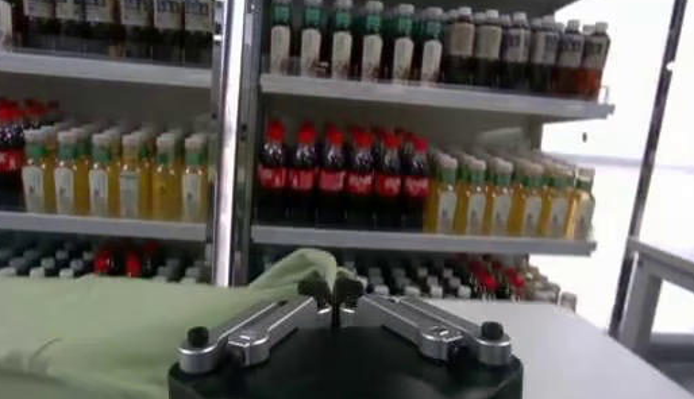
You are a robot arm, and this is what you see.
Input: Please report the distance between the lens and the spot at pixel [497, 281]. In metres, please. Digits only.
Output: 1.216
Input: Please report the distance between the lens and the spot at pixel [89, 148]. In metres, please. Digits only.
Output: 1.049
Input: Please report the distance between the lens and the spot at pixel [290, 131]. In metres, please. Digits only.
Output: 1.347
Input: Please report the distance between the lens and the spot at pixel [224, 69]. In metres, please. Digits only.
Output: 0.889
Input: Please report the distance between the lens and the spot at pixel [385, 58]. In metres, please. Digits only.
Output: 1.104
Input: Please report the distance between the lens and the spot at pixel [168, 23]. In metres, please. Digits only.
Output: 1.001
